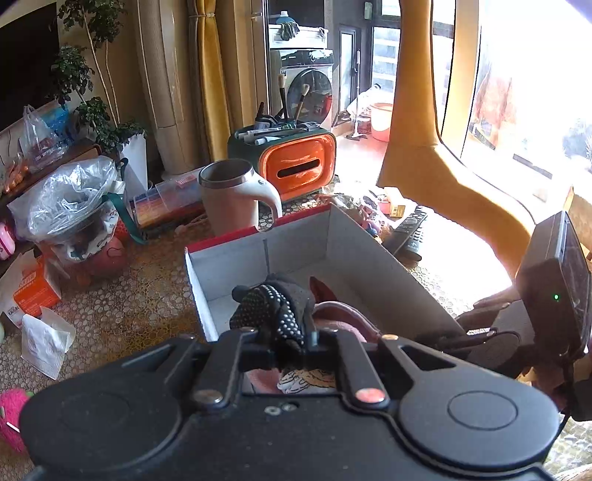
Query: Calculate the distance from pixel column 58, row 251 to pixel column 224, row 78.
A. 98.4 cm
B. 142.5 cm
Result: B
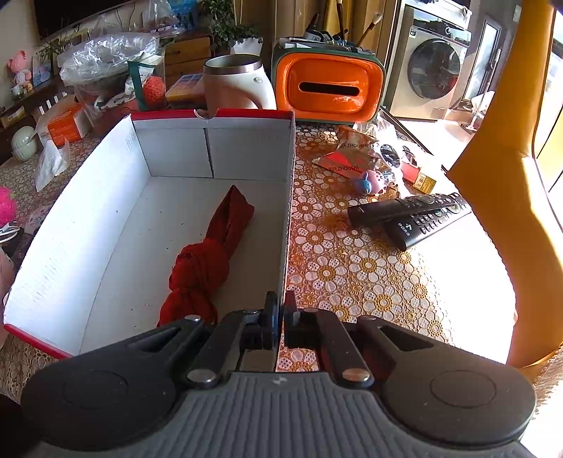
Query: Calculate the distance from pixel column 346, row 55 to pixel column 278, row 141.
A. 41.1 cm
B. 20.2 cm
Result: B
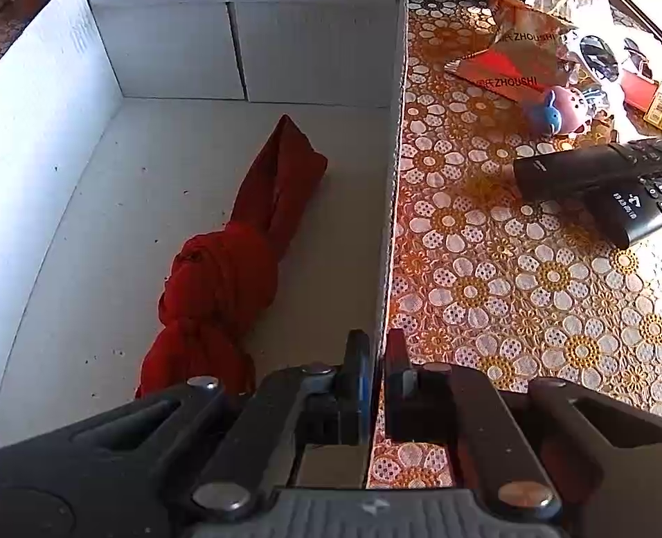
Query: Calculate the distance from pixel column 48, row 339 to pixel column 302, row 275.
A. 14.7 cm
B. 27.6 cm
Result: A
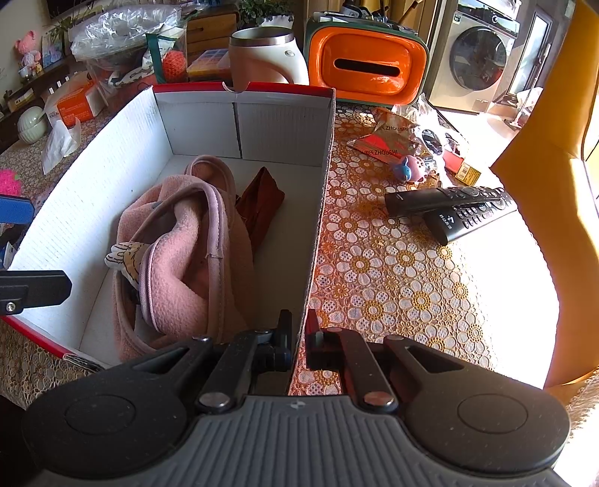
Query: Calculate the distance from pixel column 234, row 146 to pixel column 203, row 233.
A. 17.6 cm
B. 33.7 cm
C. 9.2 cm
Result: A
